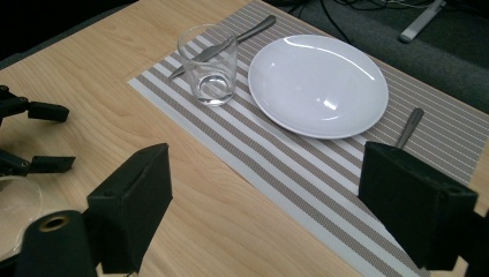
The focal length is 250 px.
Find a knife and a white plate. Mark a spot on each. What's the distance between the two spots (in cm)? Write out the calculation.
Knife: at (211, 51), depth ≈ 34.5 cm
White plate: at (318, 84), depth ≈ 37.7 cm
Offset in the image plane ≈ 16.2 cm
Depth offset = 37.7 - 34.5 = 3.2 cm
Distance = √(offset in the image plane² + depth offset²) = √(16.2² + 3.2²) = 16.5 cm
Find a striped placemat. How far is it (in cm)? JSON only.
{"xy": [302, 170], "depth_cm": 31.0}
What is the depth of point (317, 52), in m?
0.409
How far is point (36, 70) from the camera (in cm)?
38.9
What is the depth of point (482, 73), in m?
1.290
